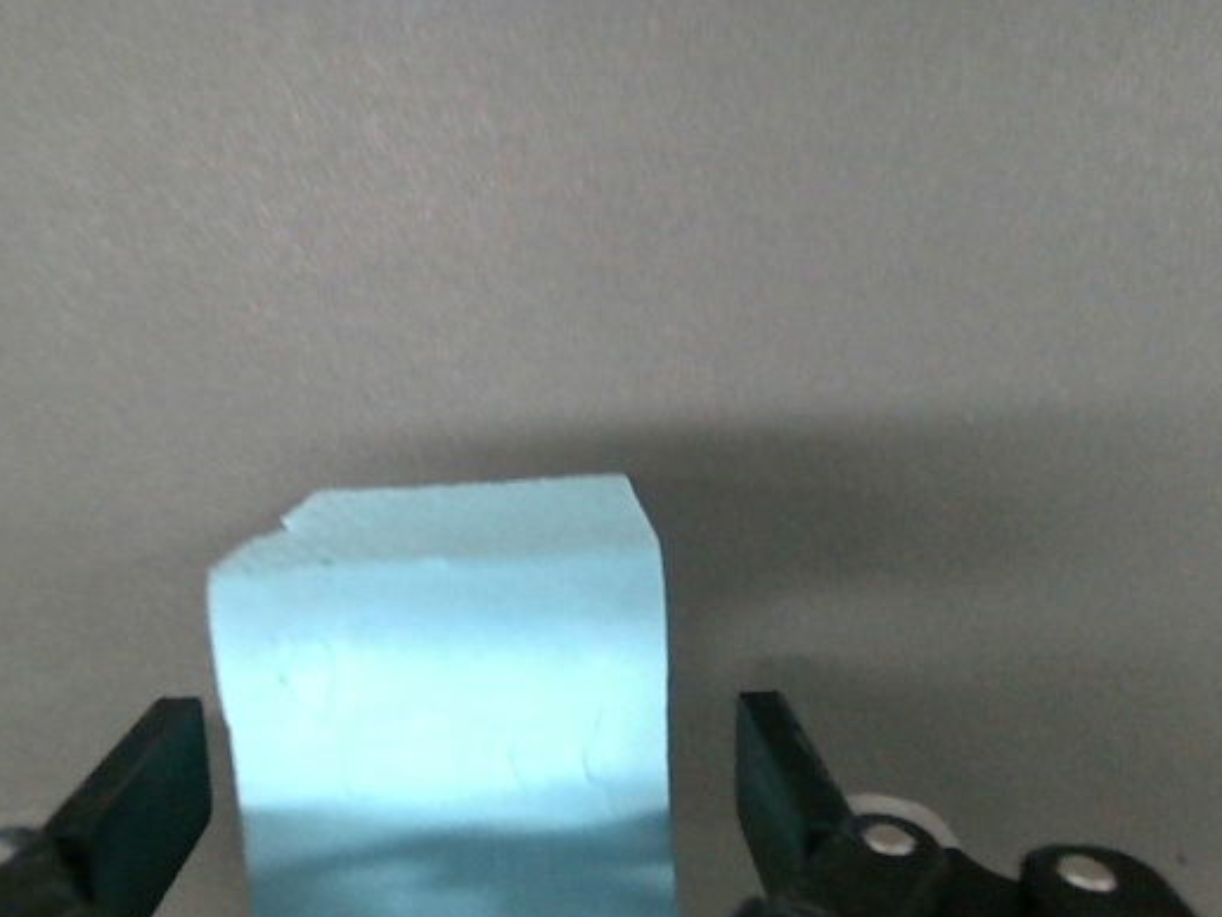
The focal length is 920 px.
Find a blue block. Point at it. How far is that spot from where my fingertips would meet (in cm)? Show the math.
Where the fingertips would meet: pixel (475, 755), depth ≈ 16.4 cm
Blue block: pixel (444, 652), depth ≈ 11.5 cm
Forward = object depth - fingertip depth = 11.5 - 16.4 = -4.9 cm
Right of the fingertips ≈ -0.1 cm
Down from the fingertips ≈ -3.2 cm
Total distance = sqrt(forward^2 + right^2 + down^2) = sqrt((-4.9)^2 + (-0.1)^2 + (-3.2)^2) = 5.9 cm
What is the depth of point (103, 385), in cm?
17.4
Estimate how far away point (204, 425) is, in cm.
17.4
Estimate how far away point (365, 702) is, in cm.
11.5
